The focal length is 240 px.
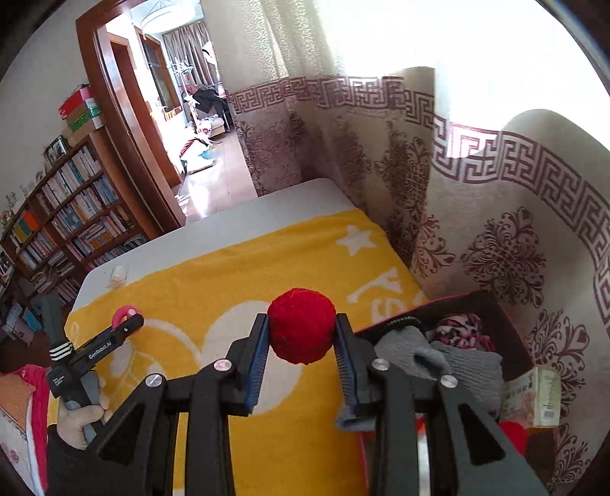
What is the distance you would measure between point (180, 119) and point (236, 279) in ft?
13.45

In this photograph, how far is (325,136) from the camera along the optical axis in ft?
1.19

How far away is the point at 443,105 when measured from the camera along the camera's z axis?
121 millimetres

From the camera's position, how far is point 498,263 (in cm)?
20.9

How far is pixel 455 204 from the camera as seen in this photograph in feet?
0.56

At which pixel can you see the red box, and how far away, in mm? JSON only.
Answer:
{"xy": [389, 324], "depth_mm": 194}

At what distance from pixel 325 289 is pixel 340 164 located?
22.7cm

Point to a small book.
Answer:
(534, 397)

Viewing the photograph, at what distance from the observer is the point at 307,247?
1.207 feet

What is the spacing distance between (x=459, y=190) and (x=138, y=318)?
390mm

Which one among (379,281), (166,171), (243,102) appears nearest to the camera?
(379,281)

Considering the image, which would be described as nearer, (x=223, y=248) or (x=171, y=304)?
(x=171, y=304)

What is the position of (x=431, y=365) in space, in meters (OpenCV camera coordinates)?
(0.087, 0.070, 0.126)

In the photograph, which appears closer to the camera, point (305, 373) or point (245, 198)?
point (305, 373)

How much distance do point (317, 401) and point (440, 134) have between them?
0.27m

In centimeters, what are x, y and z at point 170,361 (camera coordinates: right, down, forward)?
(-18.2, 14.3, 27.2)

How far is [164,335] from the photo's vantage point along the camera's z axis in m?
0.31

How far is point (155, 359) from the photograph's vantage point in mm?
277

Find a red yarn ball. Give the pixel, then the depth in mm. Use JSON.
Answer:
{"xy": [301, 328], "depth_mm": 111}

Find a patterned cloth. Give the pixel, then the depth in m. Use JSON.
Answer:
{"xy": [463, 328], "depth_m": 0.185}

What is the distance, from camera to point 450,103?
0.11 meters

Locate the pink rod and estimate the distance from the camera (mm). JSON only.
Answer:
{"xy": [122, 311], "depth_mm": 262}
